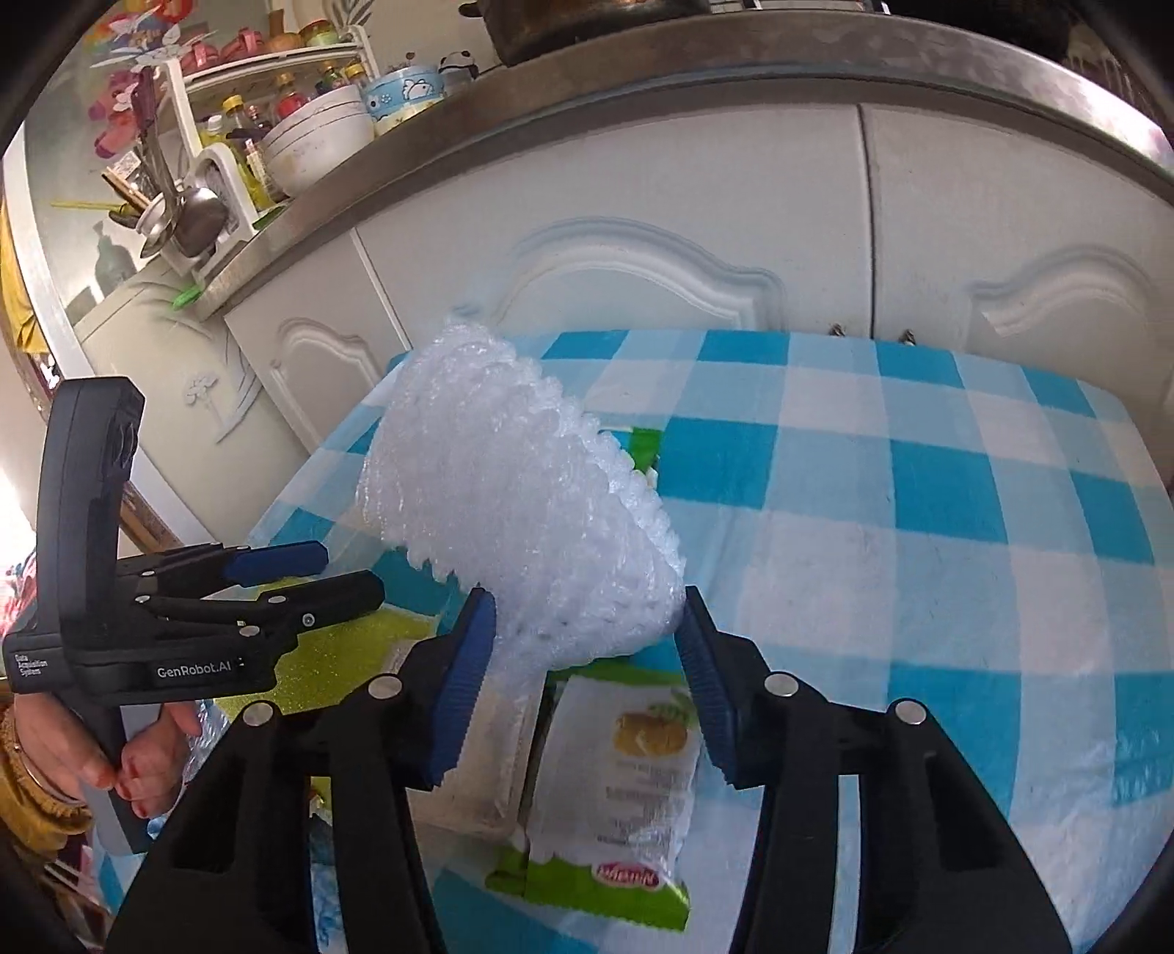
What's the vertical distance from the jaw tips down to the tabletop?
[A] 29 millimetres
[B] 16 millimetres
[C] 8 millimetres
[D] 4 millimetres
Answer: A
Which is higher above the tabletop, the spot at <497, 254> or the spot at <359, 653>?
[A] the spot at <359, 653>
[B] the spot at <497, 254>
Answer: B
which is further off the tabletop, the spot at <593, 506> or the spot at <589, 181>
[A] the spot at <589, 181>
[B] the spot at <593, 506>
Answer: A
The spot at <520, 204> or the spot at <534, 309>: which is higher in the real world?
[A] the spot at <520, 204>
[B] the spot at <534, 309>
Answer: A
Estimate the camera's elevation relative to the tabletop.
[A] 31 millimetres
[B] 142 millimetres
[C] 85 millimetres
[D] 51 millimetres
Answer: B
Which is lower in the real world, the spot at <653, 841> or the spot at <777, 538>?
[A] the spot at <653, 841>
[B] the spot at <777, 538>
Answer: B
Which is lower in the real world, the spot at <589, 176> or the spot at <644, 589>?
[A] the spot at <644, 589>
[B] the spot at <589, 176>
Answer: A
